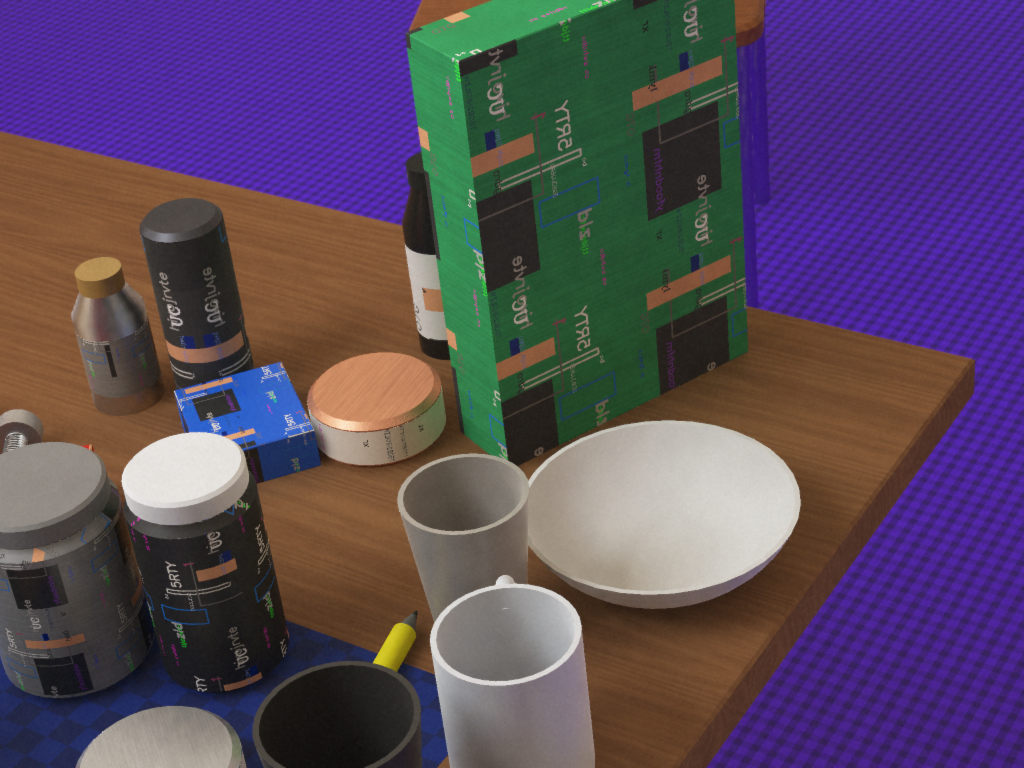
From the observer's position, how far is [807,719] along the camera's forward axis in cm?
206.9

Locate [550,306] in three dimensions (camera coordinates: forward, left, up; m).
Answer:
(1.188, -0.023, 0.046)

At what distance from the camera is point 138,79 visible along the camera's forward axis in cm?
354.8

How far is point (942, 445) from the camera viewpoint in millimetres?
2432

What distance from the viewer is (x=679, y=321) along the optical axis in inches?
49.52

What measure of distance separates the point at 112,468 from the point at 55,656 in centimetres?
22.2

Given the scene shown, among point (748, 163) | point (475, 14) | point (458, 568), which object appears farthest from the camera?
point (748, 163)

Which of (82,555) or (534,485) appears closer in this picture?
(82,555)

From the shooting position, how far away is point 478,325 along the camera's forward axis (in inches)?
46.51

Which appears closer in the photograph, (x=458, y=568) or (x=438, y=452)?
(x=458, y=568)

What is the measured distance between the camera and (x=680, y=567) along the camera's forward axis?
1.129 metres

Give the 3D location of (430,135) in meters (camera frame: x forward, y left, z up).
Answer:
(1.135, 0.046, 0.141)

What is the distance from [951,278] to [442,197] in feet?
5.623

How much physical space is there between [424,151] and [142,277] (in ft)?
1.286

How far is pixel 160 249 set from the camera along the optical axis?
1.245 m

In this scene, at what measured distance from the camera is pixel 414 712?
90.8cm

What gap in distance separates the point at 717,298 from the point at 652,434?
12.9 cm

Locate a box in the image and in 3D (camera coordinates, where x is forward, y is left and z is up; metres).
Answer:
(581,207), at (1.169, -0.041, 0.103)
